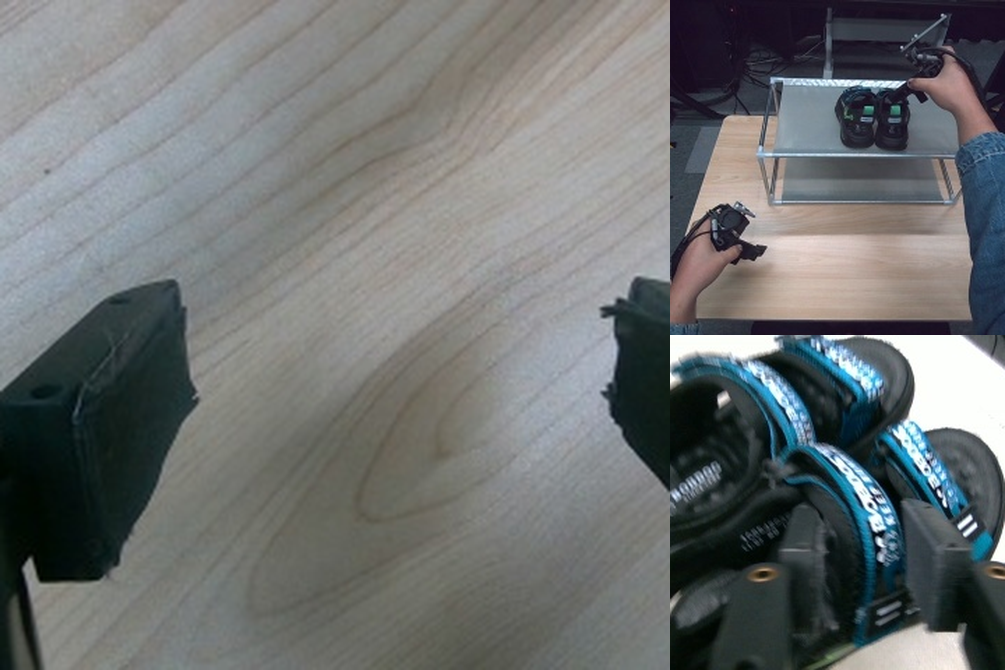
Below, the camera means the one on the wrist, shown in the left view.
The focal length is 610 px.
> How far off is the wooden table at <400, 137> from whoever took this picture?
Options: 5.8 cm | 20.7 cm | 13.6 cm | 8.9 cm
13.6 cm
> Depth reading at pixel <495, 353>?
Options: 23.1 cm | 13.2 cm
13.2 cm
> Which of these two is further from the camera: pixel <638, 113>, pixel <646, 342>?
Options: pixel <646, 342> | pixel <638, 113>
pixel <638, 113>
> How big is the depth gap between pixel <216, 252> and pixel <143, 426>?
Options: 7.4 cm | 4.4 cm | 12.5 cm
4.4 cm
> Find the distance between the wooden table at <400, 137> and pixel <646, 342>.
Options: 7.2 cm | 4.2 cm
7.2 cm
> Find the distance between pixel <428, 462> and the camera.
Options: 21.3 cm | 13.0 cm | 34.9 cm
13.0 cm
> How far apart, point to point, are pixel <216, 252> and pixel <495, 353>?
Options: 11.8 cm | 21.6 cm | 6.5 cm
6.5 cm
